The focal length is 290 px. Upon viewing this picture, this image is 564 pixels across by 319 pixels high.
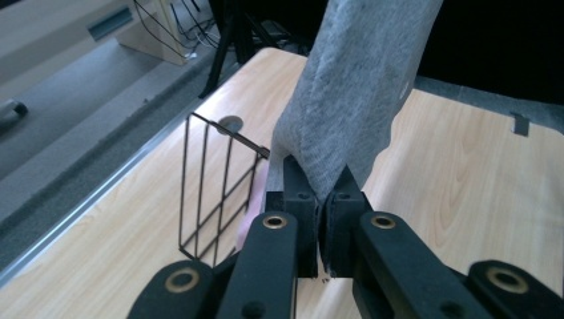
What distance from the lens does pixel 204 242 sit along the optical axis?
0.394 m

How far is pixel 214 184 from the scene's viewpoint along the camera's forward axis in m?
0.452

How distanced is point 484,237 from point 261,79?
1.541ft

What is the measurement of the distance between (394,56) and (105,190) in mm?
1316

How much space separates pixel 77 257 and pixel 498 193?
0.600 metres

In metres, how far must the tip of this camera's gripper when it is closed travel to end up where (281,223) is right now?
0.043

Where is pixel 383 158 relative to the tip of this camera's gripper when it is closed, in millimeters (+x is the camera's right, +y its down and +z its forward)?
(151, -9, 345)

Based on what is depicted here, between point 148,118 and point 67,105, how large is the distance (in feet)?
1.591

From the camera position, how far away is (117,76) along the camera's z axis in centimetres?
162.6

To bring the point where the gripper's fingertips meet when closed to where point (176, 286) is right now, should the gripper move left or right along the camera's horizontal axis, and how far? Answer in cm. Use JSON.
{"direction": "left", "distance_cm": 3.0}

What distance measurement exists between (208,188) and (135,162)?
3.113ft

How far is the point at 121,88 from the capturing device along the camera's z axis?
1.564m

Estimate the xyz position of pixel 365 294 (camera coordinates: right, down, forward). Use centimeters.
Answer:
(2.0, 3.3, 7.0)

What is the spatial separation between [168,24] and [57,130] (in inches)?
30.09

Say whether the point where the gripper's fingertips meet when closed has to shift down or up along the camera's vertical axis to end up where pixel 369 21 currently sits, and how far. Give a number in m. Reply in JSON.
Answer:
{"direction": "up", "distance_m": 0.047}

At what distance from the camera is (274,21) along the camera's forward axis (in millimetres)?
1615

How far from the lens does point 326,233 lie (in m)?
0.084

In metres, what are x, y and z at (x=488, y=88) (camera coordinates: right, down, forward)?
(0.825, -0.286, 1.144)

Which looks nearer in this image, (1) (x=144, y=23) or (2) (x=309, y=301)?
(2) (x=309, y=301)

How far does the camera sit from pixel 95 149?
4.282ft

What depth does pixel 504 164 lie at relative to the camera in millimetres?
445

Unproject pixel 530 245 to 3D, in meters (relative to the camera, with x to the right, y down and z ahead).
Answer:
(0.318, 0.110, 0.368)

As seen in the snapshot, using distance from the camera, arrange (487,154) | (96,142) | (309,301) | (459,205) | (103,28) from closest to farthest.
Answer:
(309,301) < (459,205) < (487,154) < (103,28) < (96,142)

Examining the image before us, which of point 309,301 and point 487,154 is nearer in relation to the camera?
point 309,301

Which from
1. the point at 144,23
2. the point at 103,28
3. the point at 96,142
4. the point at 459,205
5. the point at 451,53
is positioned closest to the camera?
the point at 459,205

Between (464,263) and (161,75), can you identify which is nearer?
(464,263)

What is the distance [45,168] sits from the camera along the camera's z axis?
1.254 m
